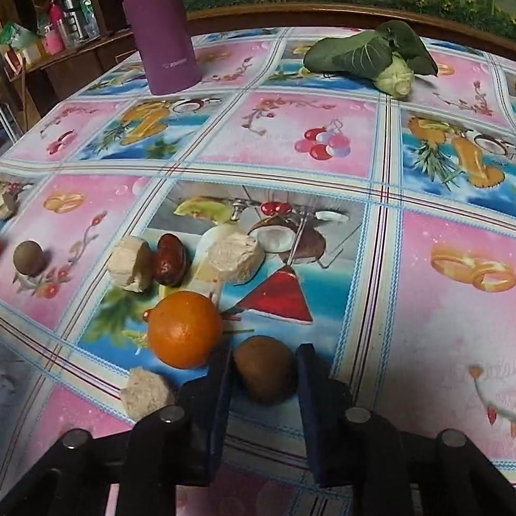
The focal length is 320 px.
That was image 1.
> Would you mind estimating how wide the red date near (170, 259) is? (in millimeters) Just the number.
18
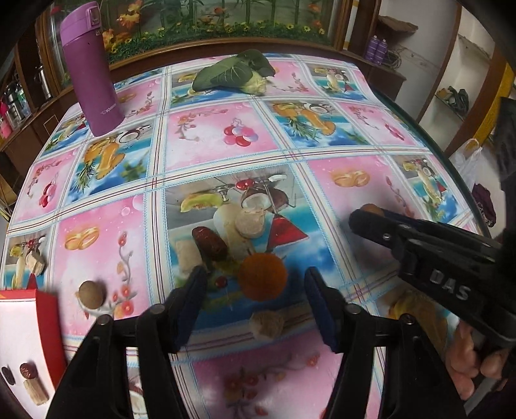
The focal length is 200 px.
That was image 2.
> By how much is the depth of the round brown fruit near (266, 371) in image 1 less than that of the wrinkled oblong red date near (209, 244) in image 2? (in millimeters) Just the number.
38
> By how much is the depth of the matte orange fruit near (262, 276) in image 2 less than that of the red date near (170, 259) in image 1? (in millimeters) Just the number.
36
